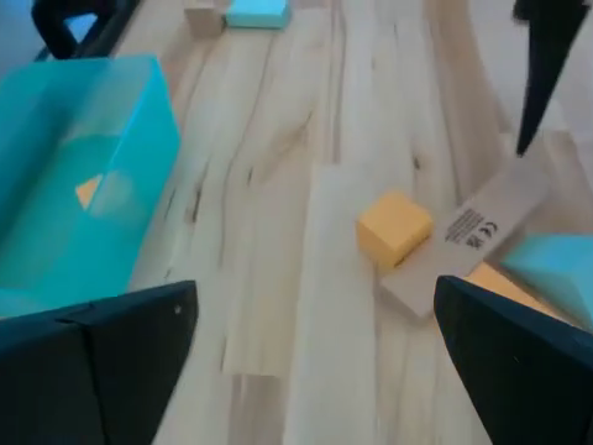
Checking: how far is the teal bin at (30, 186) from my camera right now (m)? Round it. about 0.30 m
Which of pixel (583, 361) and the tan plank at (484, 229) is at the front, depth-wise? pixel (583, 361)
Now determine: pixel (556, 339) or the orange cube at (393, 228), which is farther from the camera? the orange cube at (393, 228)
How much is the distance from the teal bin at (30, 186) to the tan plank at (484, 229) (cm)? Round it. about 33 cm
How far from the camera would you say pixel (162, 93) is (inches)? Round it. about 11 in
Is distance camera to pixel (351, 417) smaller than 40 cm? yes
